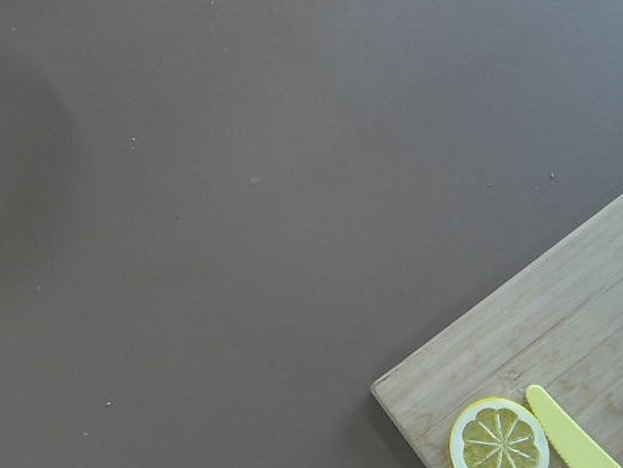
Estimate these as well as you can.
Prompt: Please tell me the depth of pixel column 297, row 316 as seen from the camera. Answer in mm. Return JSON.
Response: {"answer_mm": 401}

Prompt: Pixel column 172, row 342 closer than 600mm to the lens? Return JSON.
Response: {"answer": true}

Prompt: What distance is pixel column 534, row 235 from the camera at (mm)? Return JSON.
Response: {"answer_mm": 421}

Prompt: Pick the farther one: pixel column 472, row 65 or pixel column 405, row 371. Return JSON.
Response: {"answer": "pixel column 472, row 65"}

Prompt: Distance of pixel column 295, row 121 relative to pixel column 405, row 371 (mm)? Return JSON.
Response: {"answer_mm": 192}

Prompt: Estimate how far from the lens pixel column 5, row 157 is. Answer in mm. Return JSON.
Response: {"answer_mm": 432}

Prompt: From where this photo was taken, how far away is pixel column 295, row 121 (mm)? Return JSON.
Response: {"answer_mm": 444}

